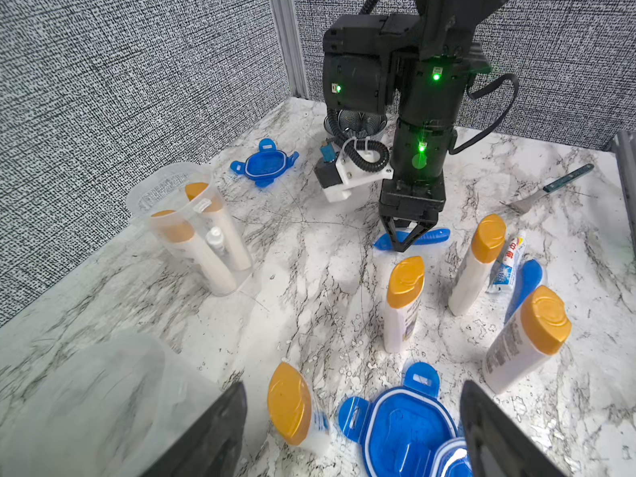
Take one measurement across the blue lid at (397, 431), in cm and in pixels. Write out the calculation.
True span ≈ 8.0 cm
Edge pixels: (362, 450), (444, 407)
Span in pixels = √((444 - 362)² + (450 - 407)²) = 93 px
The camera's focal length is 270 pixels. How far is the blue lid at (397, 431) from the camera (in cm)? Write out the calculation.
Depth = focal length × true span / span in pixels = 270 × 8.0 / 93 = 23.2 cm
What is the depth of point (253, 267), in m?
0.358
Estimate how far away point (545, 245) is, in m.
0.358
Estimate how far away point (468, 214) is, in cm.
39.8
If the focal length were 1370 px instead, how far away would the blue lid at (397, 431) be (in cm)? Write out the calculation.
Depth = focal length × true span / span in pixels = 1370 × 8.0 / 93 = 117.8 cm
